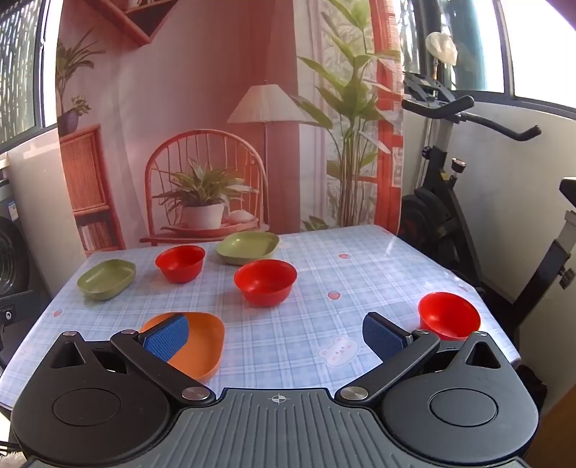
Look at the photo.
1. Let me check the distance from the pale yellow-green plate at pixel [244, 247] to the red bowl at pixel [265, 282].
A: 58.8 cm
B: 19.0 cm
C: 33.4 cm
B: 19.0 cm
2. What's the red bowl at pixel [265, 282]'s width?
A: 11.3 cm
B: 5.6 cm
A: 11.3 cm
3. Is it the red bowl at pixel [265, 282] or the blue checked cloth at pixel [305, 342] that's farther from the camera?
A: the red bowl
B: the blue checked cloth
A: the red bowl
